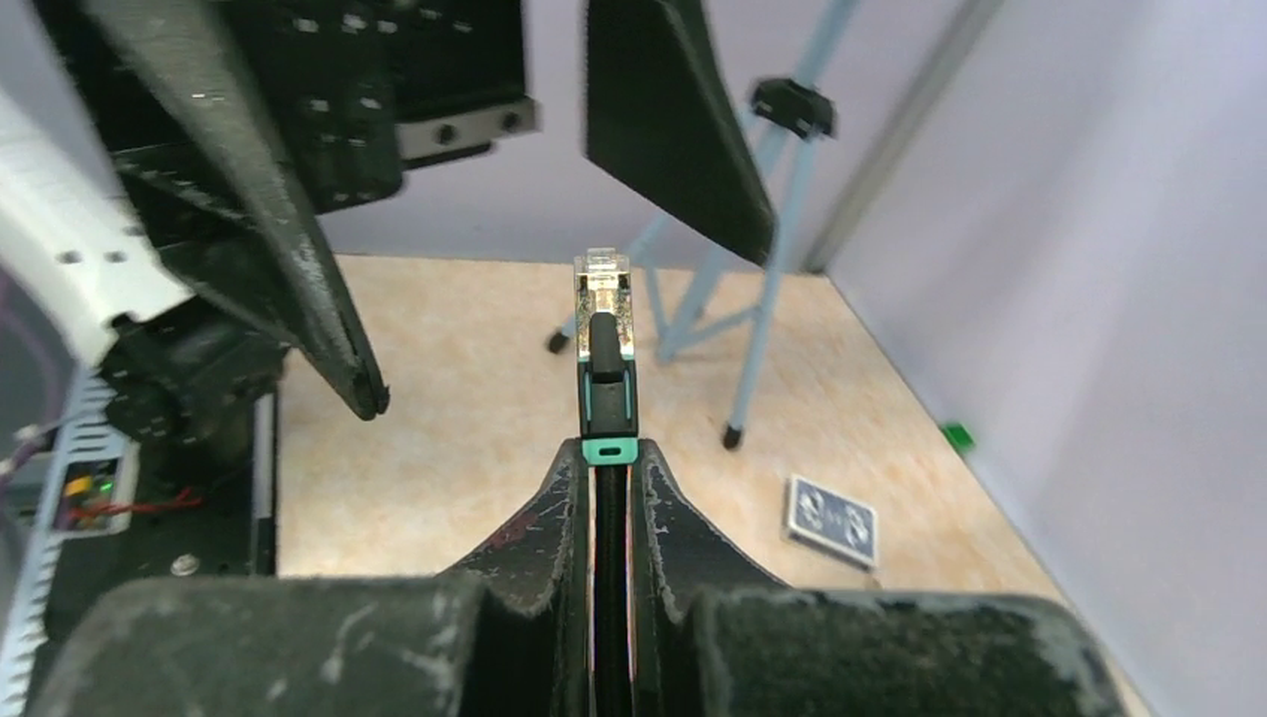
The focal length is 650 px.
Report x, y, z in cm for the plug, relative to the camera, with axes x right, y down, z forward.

-0.6, -1.2, 13.1

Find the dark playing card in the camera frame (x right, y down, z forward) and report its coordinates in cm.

18.5, 14.6, 60.0

